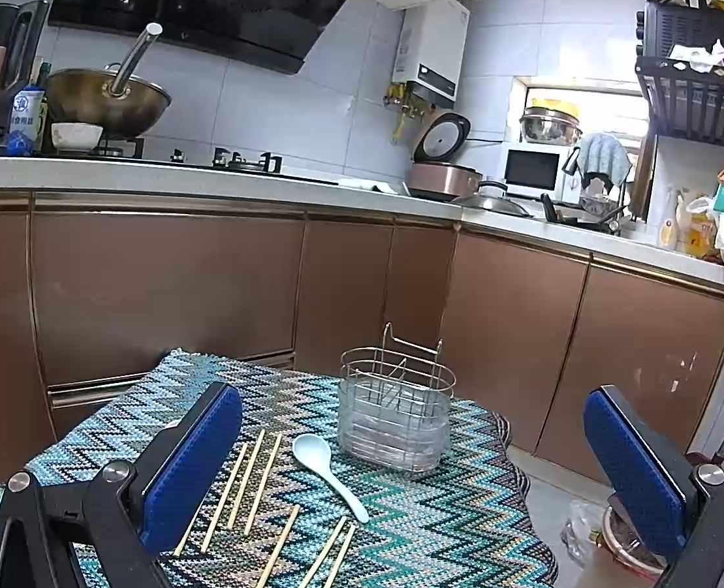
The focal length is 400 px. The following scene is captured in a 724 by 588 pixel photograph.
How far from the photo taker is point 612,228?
1.212 metres

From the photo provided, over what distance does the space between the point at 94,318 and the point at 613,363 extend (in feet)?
3.958

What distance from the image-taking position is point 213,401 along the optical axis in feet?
0.342

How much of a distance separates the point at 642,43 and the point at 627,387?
1.056 meters

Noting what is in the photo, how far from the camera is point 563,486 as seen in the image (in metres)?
1.039

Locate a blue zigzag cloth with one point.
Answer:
(457,543)

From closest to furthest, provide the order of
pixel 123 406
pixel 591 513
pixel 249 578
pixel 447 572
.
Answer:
pixel 249 578, pixel 447 572, pixel 123 406, pixel 591 513

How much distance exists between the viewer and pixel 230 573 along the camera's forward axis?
11.50 inches

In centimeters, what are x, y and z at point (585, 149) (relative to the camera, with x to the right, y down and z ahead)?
(77.2, -50.6, 118.6)

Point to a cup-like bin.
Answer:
(607,576)

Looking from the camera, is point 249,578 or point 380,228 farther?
point 380,228

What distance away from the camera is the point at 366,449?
49.4 cm

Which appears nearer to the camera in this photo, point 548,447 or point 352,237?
point 352,237

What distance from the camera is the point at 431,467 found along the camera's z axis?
483mm

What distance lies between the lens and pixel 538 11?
1446 mm

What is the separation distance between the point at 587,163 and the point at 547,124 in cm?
40.8

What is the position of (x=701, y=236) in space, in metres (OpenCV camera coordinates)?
(1.185, -0.187, 1.035)

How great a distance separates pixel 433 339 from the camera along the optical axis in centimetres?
133.7

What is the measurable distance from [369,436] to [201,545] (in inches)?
9.86
